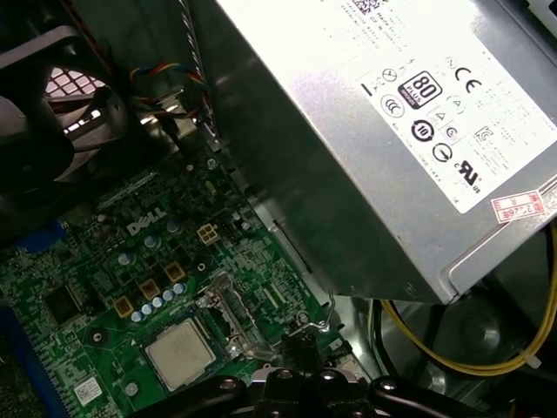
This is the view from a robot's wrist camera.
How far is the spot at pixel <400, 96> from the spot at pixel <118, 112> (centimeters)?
12.7 centimeters
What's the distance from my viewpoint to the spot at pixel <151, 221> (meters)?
0.228 meters
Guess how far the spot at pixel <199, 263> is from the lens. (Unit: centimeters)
22.4 centimeters
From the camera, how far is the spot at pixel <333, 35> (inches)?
4.0 inches
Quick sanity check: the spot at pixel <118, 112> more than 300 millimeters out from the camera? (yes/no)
no
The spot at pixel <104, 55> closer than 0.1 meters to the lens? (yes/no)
no
